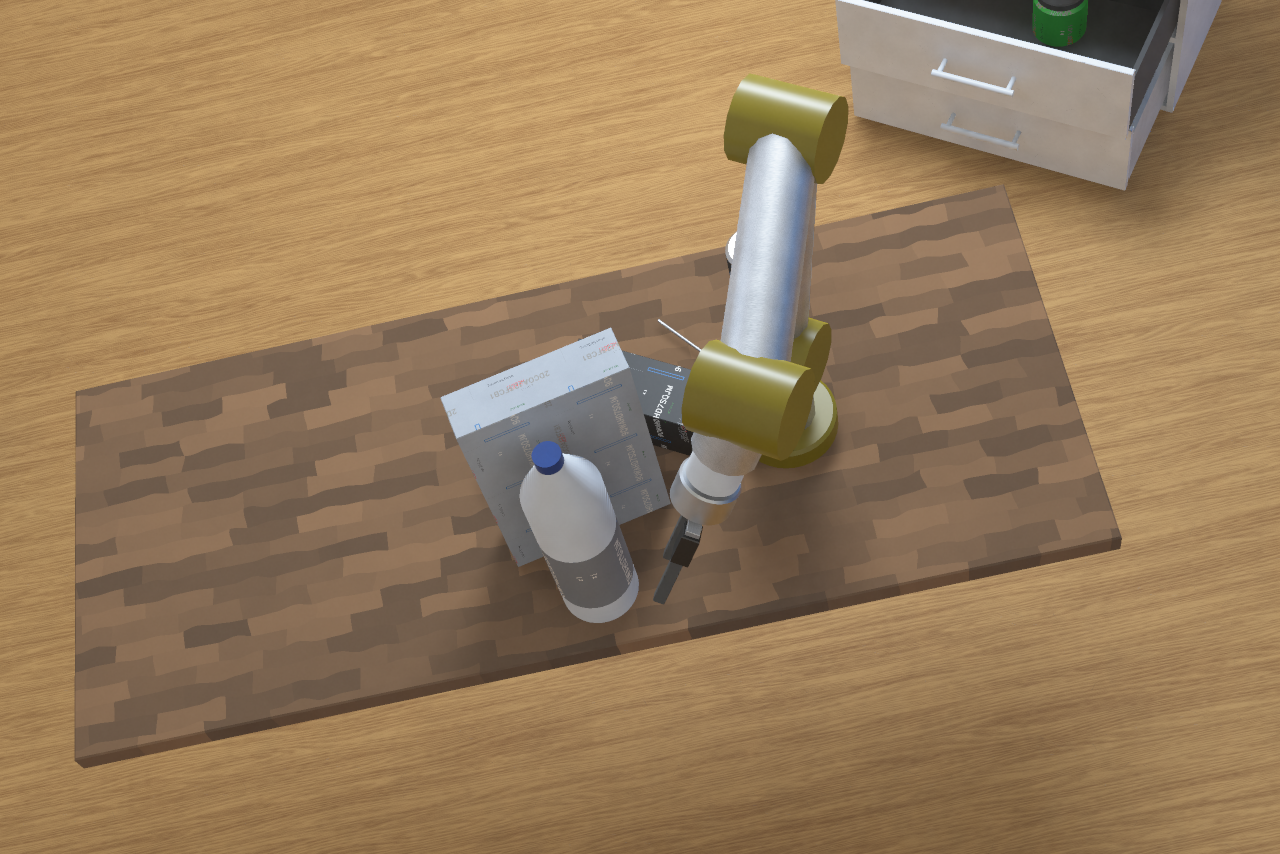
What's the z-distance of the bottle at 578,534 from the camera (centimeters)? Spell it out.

One hundred ninety centimetres.

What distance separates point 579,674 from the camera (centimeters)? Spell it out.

Two hundred seventy-six centimetres.

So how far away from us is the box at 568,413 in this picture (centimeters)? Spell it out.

One hundred ninety-one centimetres.

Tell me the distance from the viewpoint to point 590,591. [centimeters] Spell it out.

Two hundred one centimetres.

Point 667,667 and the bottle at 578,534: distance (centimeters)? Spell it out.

Eighty-nine centimetres.

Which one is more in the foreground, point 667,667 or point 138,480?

Point 138,480.

